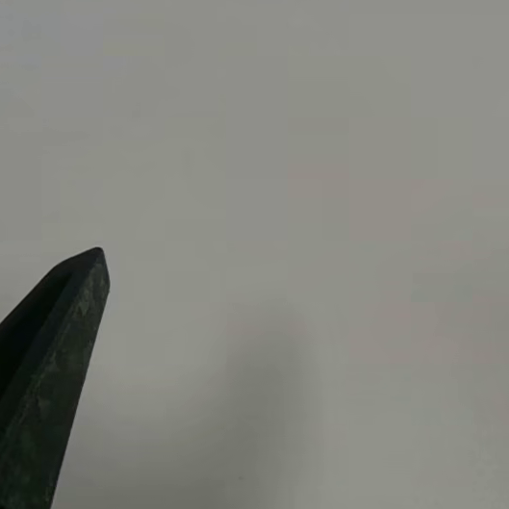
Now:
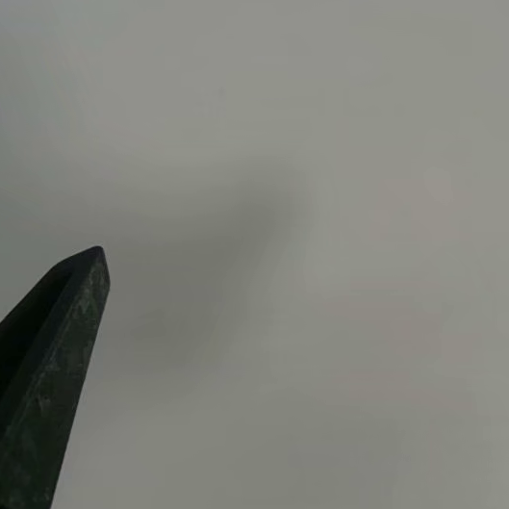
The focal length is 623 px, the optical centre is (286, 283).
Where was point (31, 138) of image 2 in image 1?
out of view
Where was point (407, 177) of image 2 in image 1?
out of view
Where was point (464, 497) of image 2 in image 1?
[446, 102]
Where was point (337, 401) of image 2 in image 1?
[354, 37]
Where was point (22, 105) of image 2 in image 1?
out of view
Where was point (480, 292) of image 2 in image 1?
out of view
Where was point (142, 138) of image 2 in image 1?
out of view
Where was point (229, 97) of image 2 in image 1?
out of view
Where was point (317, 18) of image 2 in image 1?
out of view
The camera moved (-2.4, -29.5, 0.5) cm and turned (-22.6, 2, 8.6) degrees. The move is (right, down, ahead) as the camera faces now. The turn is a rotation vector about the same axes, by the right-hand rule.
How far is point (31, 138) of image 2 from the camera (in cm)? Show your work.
Match in image 1: out of view, so can't triangulate
Estimated depth ≈ 25.5 cm
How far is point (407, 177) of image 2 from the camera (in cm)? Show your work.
Match in image 1: out of view, so can't triangulate
Estimated depth ≈ 24.7 cm
